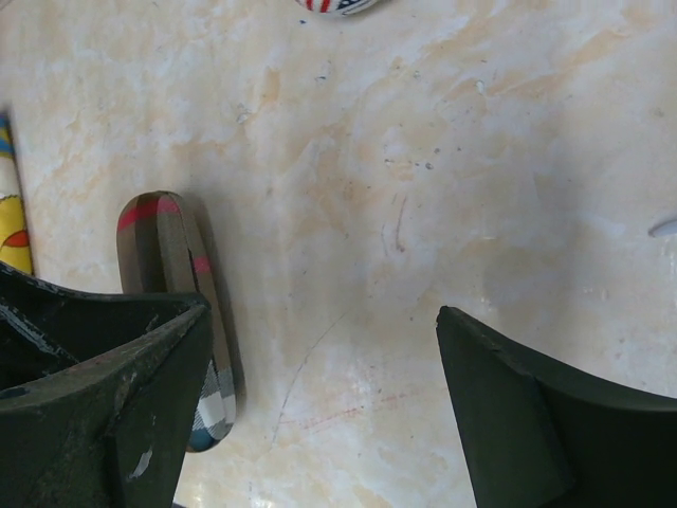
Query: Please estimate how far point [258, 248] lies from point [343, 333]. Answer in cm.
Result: Approximately 7.4 cm.
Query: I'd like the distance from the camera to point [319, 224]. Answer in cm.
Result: Approximately 22.5 cm.
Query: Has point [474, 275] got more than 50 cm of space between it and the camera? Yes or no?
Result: No.
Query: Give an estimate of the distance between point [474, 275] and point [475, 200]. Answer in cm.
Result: Approximately 3.3 cm.
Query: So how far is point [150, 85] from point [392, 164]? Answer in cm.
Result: Approximately 19.9 cm.
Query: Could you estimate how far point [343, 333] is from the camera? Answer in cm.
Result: Approximately 22.2 cm.
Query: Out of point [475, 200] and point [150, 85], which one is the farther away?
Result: Point [150, 85].
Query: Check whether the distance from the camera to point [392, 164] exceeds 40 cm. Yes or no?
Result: No.
